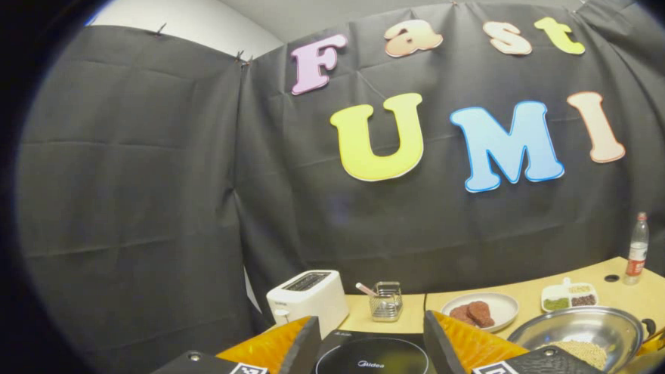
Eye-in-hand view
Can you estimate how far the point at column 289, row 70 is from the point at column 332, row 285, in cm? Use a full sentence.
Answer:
The actual distance between the point at column 332, row 285 and the point at column 289, row 70 is close to 111.2 centimeters.
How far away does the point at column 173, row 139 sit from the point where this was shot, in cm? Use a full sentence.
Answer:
The distance between the lens and the point at column 173, row 139 is 89.4 centimeters.
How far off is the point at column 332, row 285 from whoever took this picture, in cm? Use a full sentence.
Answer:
The scene depth at the point at column 332, row 285 is 62.4 centimeters.
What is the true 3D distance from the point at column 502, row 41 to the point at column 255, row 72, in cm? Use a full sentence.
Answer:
Measured point to point, the point at column 502, row 41 and the point at column 255, row 72 are 127.7 centimeters apart.
